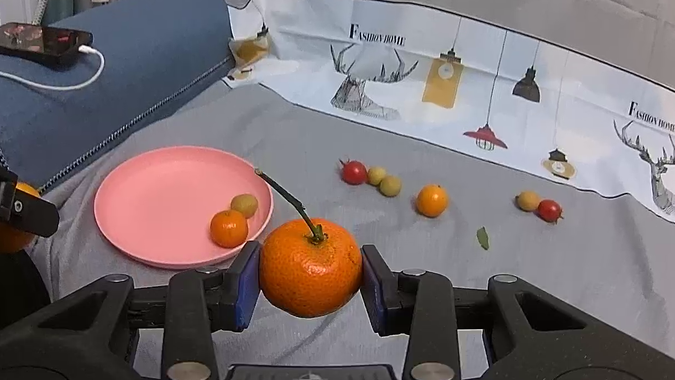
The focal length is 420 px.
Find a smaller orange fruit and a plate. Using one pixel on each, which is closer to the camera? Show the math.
Smaller orange fruit: at (228, 228), depth: about 39.8 cm
Plate: at (157, 206), depth: about 44.2 cm
Compare the depths: 39.8 < 44.2
Answer: smaller orange fruit
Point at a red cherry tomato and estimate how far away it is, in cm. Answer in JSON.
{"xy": [354, 173], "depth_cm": 53.1}
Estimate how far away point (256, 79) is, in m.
0.734
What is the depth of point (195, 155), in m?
0.510
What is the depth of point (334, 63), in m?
0.802
